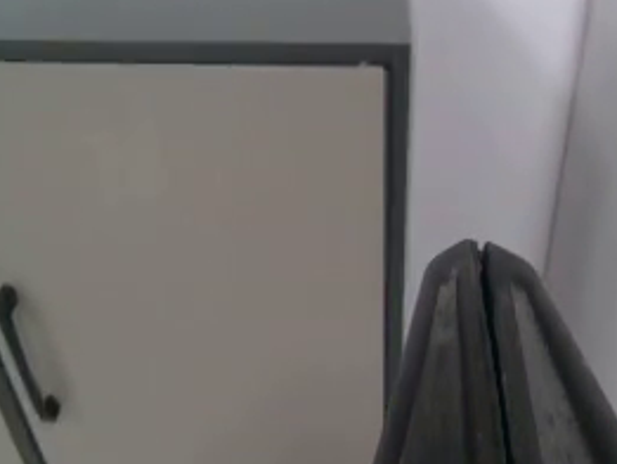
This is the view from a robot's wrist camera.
[INFO] real distance point (60, 384) to point (481, 159): 16 inches
[INFO] farther item, point (60, 384) vs point (540, 245): point (540, 245)
[INFO] point (65, 316) depth from viewpoint: 19 inches
